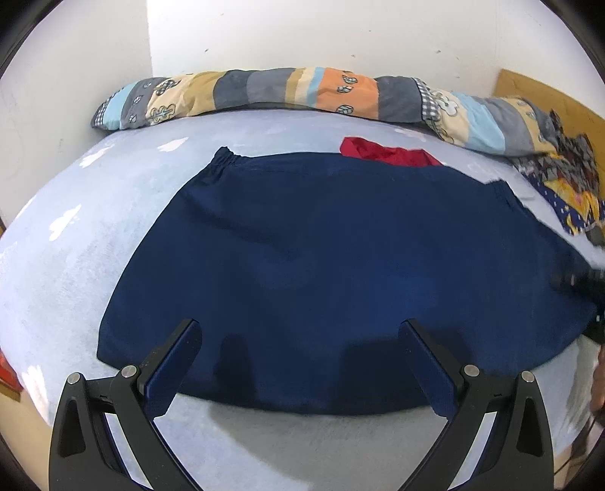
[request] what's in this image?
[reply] A wide view of a navy garment laid out on a pale blue sheet, with a red cloth and a long patchwork roll behind it and two black gripper jaws in front.
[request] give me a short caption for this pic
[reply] Navy garment spread on a bed
[request] In terms of depth, which comes first from the camera: the large navy garment seen at (333, 264) or the rolled patchwork quilt seen at (303, 94)?
[reply] the large navy garment
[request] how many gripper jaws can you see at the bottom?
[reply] Two
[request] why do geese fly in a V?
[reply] Each bird gets lift from the air coming off the wings of the one ahead, which saves energy.
